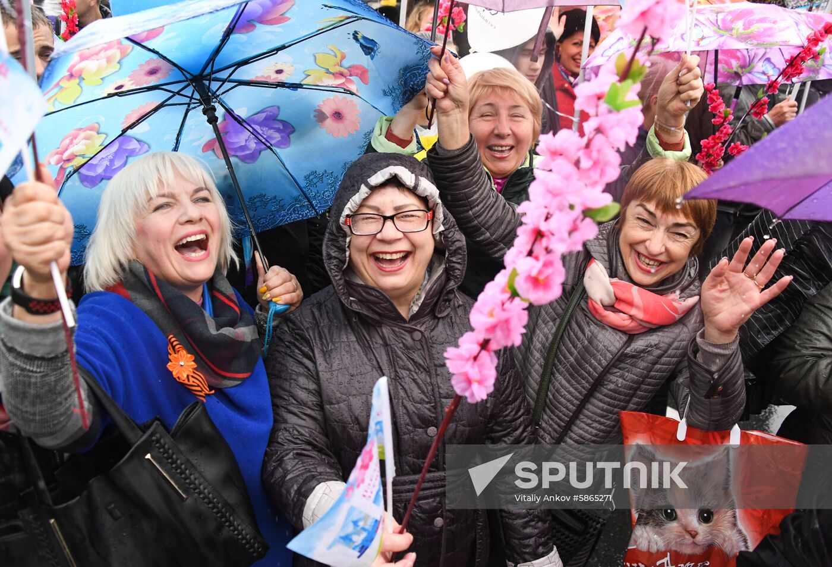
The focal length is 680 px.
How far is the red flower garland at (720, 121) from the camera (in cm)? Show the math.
Edges: (705, 84), (735, 155)
Real span ~ 31.7 cm
Apparent span = sqrt((735 - 705)**2 + (155 - 84)**2) = 77 px
Depth = focal length * real span / apparent span = 680 * 31.7 / 77 = 279.9 cm
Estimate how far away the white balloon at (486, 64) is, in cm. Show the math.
Edges: (464, 73), (512, 64)
Real span ~ 22.7 cm
Apparent span = sqrt((512 - 464)**2 + (73 - 64)**2) = 49 px
Depth = focal length * real span / apparent span = 680 * 22.7 / 49 = 315.0 cm
